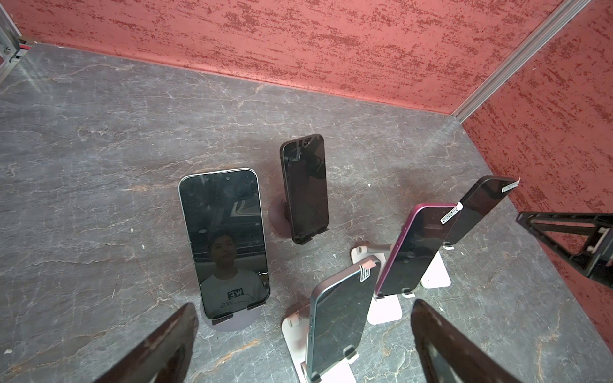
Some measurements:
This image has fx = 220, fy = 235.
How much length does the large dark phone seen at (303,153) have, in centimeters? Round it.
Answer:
15 centimeters
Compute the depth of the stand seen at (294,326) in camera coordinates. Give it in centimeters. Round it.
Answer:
30 centimeters
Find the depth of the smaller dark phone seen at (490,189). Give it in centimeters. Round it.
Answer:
31 centimeters
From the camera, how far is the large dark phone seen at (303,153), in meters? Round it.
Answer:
0.29 meters
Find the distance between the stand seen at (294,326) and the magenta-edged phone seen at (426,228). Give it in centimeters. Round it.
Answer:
21 centimeters
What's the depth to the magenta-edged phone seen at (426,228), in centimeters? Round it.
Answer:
26 centimeters
